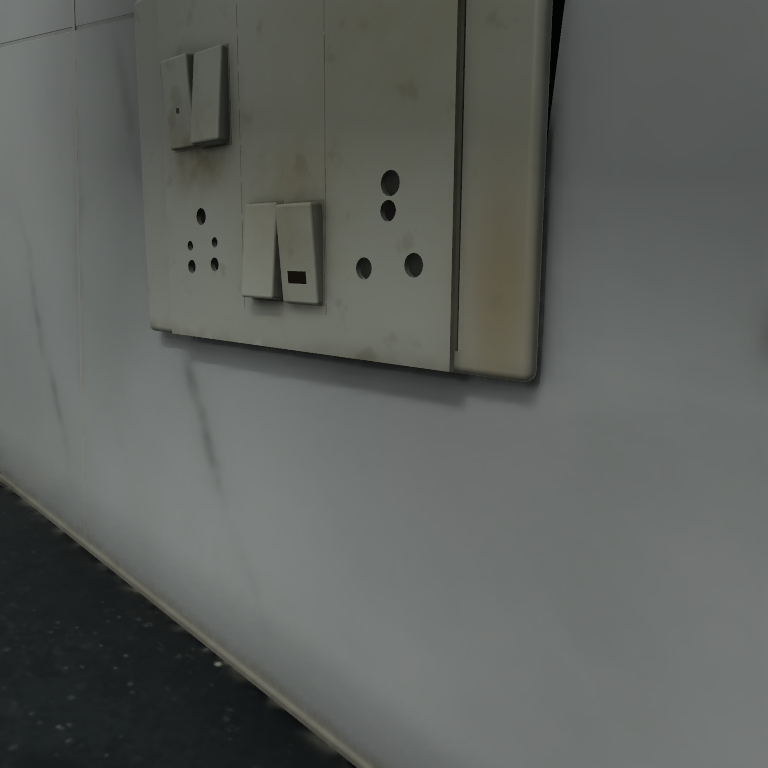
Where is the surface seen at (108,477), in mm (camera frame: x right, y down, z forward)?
(-162, 55, 419)

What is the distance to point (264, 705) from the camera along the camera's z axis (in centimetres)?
32.1

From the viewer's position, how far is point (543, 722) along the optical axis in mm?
228

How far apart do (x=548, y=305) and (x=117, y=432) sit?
0.283 m

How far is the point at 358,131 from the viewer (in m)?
0.237

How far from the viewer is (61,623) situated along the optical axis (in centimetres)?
36.8

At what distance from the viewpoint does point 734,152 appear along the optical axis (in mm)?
170

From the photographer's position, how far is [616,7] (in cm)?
18.5

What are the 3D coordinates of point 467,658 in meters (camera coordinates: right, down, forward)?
(0.029, 0.095, 0.247)

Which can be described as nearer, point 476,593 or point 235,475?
point 476,593

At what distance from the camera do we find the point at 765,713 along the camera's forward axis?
0.181m

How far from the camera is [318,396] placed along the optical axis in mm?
283

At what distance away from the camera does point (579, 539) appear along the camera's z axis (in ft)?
0.693

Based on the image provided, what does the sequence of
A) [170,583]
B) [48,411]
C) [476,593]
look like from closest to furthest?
[476,593] → [170,583] → [48,411]

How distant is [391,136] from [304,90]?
0.151 feet

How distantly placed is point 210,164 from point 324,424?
0.118 metres

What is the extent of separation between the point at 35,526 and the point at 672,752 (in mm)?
410

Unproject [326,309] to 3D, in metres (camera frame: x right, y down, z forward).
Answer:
(-0.021, -0.027, 0.258)

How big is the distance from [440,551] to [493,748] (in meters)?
0.068

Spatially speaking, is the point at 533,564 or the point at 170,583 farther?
the point at 170,583

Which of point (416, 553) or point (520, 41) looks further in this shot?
point (416, 553)

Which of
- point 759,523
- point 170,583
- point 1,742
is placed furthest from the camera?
point 170,583

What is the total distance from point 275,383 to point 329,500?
5.5 cm
